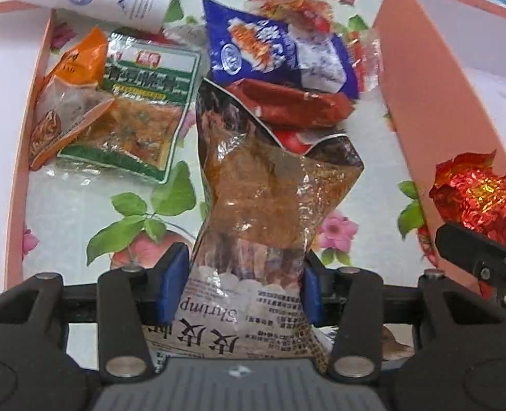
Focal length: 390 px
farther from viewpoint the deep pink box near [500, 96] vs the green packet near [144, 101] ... The deep pink box
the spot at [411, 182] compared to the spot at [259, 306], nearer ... The spot at [259, 306]
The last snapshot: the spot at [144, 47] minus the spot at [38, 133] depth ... 2.5 inches
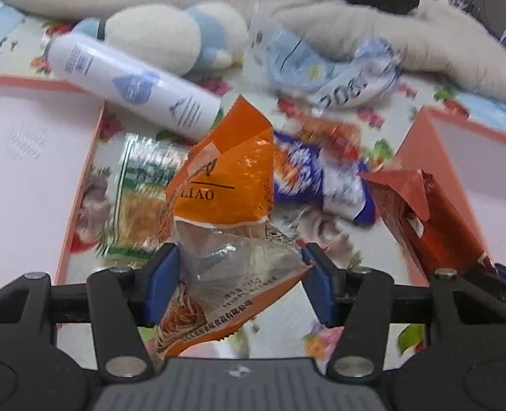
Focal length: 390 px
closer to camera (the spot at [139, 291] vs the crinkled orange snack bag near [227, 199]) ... The spot at [139, 291]
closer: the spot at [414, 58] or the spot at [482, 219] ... The spot at [482, 219]
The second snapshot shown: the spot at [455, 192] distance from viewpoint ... 13.6 inches
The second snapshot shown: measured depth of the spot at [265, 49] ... 22.4 inches
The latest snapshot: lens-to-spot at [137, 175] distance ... 15.1 inches
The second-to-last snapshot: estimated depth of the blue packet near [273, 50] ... 14.2 inches
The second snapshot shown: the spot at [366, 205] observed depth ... 17.1 inches
